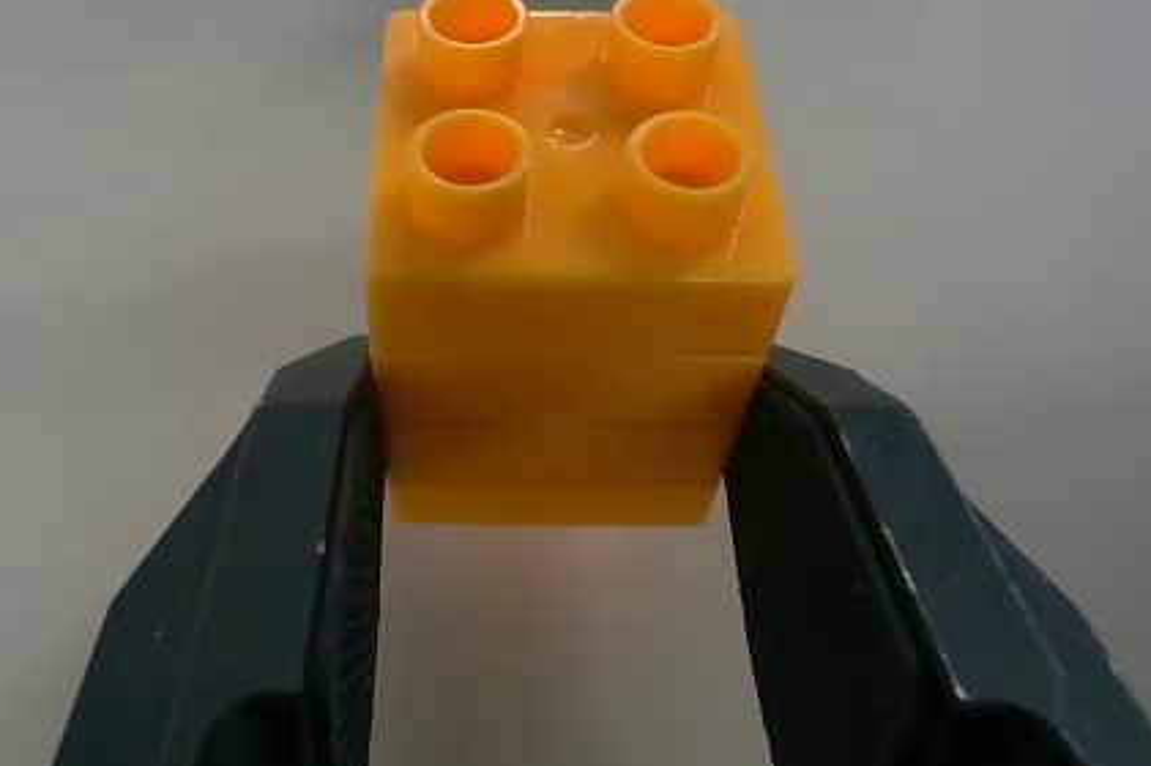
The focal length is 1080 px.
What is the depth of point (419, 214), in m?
0.083
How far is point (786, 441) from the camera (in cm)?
8.4
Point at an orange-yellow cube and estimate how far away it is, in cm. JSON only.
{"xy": [583, 255], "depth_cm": 8.2}
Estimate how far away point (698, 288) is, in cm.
8.0
